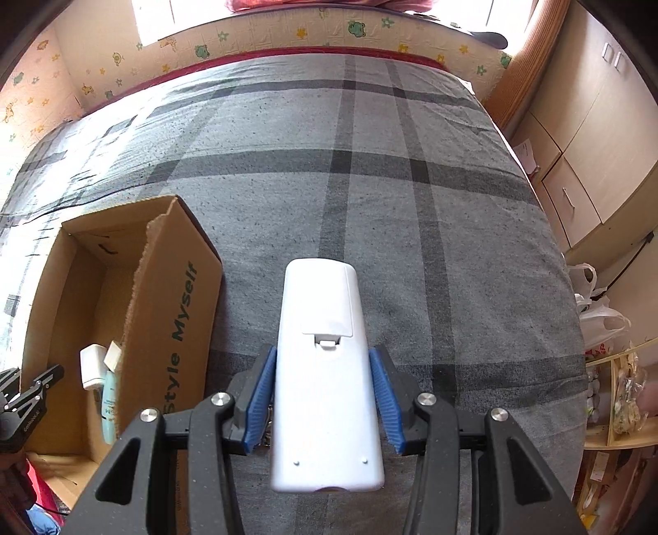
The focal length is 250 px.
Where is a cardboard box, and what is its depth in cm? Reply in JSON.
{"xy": [142, 284], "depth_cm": 13.2}
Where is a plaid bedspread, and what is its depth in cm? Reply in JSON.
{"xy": [373, 164], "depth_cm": 33.1}
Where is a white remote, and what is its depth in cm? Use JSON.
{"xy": [325, 433], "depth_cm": 8.2}
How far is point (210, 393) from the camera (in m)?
0.211
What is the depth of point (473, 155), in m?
0.344
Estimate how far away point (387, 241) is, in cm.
27.8
